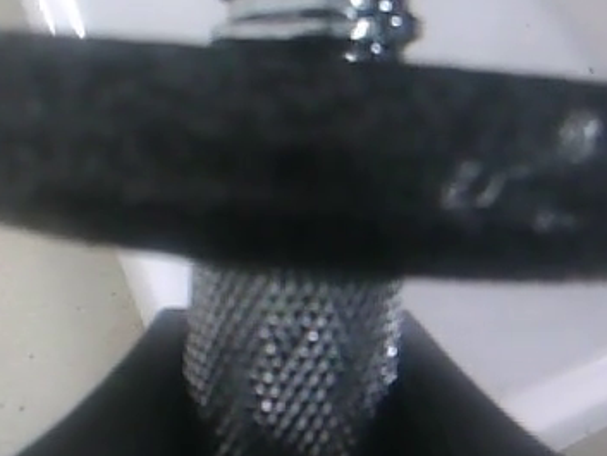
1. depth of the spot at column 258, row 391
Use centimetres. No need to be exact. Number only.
9
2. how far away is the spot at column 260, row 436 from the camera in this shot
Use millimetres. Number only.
85
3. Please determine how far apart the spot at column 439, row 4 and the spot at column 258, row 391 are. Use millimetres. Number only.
233
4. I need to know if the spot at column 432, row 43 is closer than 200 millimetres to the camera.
nope
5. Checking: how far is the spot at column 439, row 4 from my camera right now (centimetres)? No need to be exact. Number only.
29
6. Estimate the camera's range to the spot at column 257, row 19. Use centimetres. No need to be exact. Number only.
9
